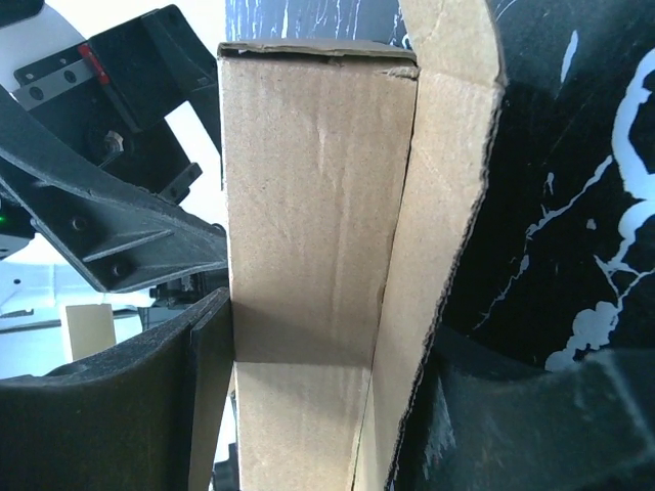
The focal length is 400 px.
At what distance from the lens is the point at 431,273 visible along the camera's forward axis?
7.6 centimetres

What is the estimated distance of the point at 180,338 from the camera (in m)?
0.10

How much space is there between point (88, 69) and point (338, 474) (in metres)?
0.23

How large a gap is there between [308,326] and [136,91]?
17.9 centimetres

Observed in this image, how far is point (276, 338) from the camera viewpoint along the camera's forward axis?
127mm

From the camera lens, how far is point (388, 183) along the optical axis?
10.0cm

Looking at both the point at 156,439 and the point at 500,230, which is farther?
the point at 500,230

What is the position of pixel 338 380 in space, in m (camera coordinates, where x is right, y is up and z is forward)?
(0.003, -0.043, 0.131)

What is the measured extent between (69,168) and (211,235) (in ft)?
0.21

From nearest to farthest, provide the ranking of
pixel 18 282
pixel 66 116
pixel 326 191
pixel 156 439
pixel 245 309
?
pixel 156 439, pixel 326 191, pixel 245 309, pixel 66 116, pixel 18 282

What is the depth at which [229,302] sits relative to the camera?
126 millimetres

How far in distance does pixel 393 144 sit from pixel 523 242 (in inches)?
1.78

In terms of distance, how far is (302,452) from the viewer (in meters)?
0.15

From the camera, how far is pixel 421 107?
8.6 centimetres

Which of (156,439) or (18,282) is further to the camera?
(18,282)

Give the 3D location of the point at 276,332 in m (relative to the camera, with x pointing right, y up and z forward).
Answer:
(-0.016, -0.026, 0.126)

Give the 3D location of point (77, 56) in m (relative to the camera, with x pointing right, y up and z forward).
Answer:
(-0.128, 0.098, 0.202)

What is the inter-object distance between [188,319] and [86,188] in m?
0.09

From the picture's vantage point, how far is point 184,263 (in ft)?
0.63

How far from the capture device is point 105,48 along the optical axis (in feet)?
0.68

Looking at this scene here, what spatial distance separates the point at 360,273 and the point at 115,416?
68 mm

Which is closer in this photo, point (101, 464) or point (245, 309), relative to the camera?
point (101, 464)

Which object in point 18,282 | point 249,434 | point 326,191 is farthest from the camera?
point 18,282
